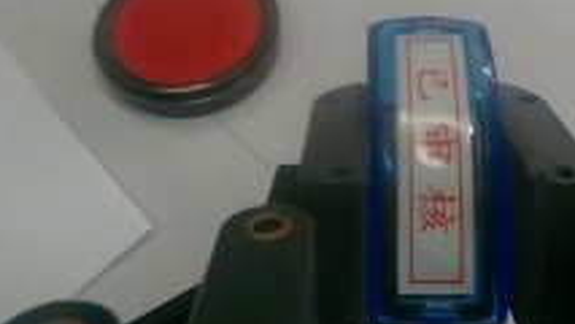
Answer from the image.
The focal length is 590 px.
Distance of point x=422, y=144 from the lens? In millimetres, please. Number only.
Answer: 87
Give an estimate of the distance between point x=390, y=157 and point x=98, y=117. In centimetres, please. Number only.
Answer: 16.1
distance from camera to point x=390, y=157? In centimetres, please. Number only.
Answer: 8.8
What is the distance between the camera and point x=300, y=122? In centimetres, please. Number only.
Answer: 21.5
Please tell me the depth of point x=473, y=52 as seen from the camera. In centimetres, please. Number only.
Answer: 9.1
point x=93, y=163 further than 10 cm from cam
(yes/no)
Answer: yes
